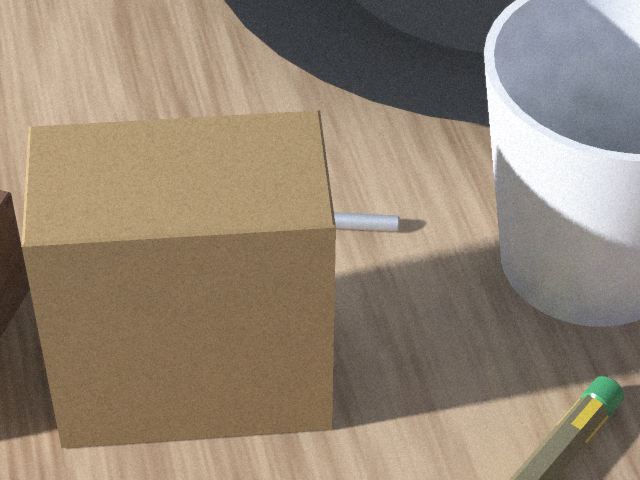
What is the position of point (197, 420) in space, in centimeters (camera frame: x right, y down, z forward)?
(-3.7, 5.5, 46.5)

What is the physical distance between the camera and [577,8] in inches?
19.46

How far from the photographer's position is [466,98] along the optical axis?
1.846ft

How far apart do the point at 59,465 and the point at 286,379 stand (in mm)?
75

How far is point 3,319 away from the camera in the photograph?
498mm

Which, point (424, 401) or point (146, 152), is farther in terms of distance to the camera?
point (424, 401)

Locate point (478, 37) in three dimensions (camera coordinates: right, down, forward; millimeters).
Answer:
(62, -79, 600)

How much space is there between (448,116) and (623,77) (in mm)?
70

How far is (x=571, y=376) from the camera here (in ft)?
1.609

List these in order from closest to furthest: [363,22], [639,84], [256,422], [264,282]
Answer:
1. [264,282]
2. [256,422]
3. [639,84]
4. [363,22]

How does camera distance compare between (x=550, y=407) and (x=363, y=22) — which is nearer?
(x=550, y=407)

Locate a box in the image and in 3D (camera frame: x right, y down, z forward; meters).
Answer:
[183,276], at (-0.037, 0.010, 0.418)

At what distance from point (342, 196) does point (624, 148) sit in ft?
0.326

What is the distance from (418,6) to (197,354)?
0.225m

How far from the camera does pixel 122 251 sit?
1.340 feet

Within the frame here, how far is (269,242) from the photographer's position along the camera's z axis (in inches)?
16.19

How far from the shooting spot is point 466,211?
0.541m

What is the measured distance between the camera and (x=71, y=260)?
16.11 inches
